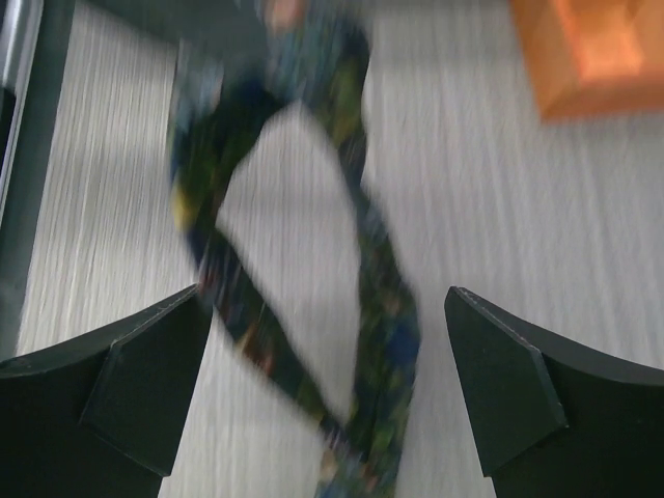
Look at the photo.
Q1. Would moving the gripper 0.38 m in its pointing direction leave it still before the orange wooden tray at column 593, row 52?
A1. no

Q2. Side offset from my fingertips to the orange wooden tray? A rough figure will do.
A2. right: 0.20 m

